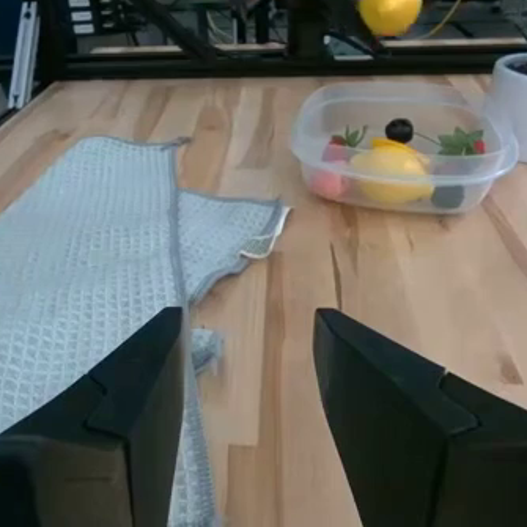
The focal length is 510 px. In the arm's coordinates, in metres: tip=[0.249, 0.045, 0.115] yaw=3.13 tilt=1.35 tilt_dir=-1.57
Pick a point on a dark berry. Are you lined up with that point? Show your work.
Dark berry: pixel (398, 128)
Spot straight below the gripper: below the picture
Error right in the picture ≈ 0.151 m
Error up in the picture ≈ 0.365 m
Picture right, in the arm's axes = (cos(yaw), sin(yaw)) = (cos(3.13), sin(3.13)) = (-1.000, 0.012)
Picture up, in the arm's axes = (-sin(yaw), cos(yaw)) = (-0.012, -1.000)
Move = error right × picture right + error up × picture up = 0.151 × (-1.000, 0.012) + 0.365 × (-0.012, -1.000) = (-0.155, -0.363) m
Goal = tip + move = (0.249, 0.045) + (-0.155, -0.363) = (0.094, -0.318) m
Length of the move = √((-0.155)² + (-0.363)²) = 0.395 m
Lined up (within 0.02 m)? 0.395 ≥ 0.02, so no
